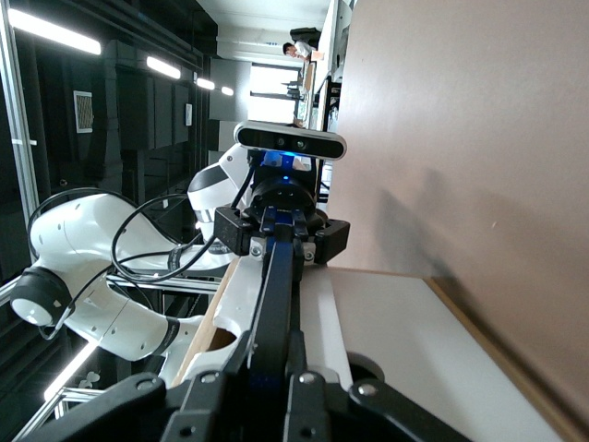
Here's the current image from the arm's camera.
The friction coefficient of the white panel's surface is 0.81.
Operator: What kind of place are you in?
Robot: An indoor lab or workshop.
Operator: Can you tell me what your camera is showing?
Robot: A white robot arm with black joints and a black gripper carrying a camera is next to a pale tabletop in an indoor workspace, seen sideways.
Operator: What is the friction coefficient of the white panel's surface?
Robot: The white panel's surface has a friction coefficient of 0.81.
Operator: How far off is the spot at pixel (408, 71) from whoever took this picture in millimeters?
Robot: 513
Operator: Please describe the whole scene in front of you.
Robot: The view is turned on its side, with a black gripper in the foreground and a white robot arm with looping black cables and a silver-and-black camera beyond it. A plain brownish surface and a white panel with a wood-coloured edge fill the right side. In the background there are a dark ceiling with bright strip lights, a bright window and a person at a desk.
